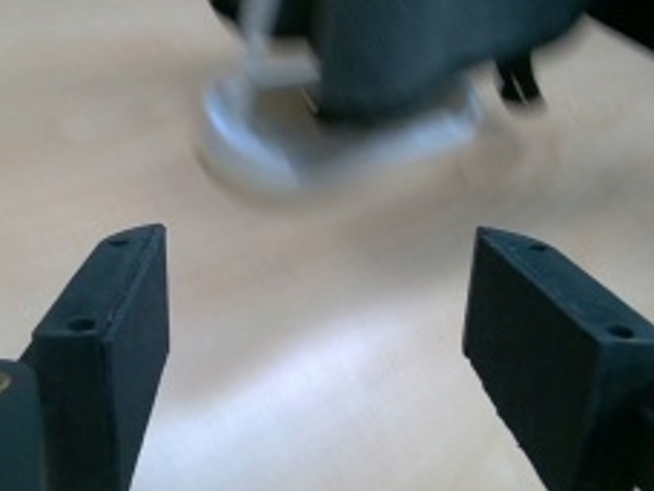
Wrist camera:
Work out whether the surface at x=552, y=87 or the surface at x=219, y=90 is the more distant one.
The surface at x=552, y=87
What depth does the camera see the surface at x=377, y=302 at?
25.1 centimeters
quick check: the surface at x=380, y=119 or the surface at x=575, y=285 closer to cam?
The surface at x=575, y=285
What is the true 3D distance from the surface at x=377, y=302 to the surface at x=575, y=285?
16.9 centimeters
